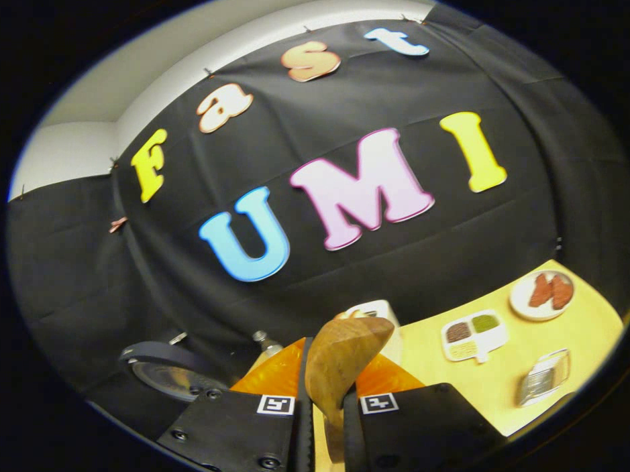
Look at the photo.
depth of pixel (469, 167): 525 mm
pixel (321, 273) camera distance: 663 mm
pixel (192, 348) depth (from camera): 934 mm
